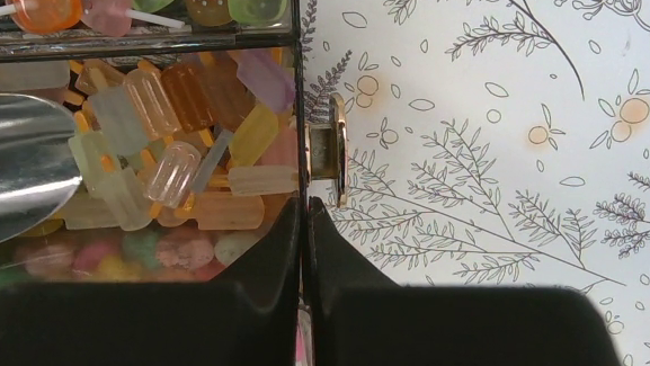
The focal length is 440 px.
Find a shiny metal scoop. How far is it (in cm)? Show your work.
Pixel: (11, 167)
Opposite edges: (14, 95), (14, 235)
Size in pixels = 235 − 95 = 140 px
Physical size ≈ 5.1 cm
Depth = focal length × physical size / size in pixels = 440 × 5.1 / 140 = 16.0 cm
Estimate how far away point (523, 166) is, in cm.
19.6
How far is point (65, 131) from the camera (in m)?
0.158
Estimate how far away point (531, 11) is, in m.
0.176
